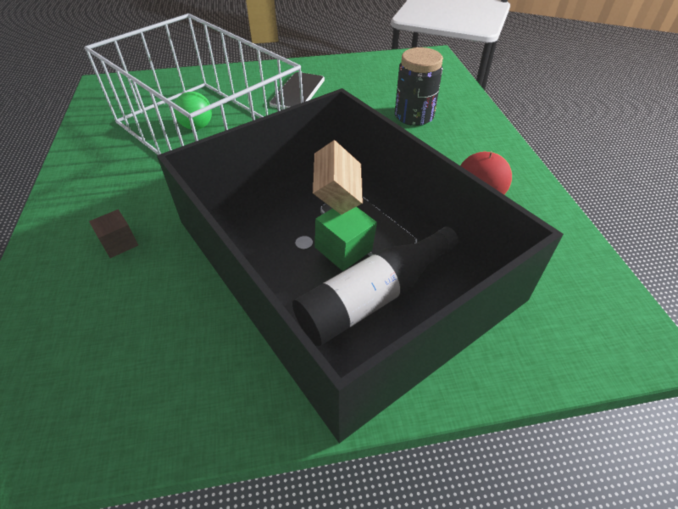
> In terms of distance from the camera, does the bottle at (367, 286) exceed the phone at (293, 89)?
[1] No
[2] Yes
[1] No
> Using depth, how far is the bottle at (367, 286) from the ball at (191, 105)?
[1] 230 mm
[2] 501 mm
[2] 501 mm
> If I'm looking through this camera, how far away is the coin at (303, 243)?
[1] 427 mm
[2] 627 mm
[2] 627 mm
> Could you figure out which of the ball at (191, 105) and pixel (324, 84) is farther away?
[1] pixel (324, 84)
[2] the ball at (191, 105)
[1] pixel (324, 84)
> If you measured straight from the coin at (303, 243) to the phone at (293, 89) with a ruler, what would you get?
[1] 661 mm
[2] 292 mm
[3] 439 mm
[3] 439 mm
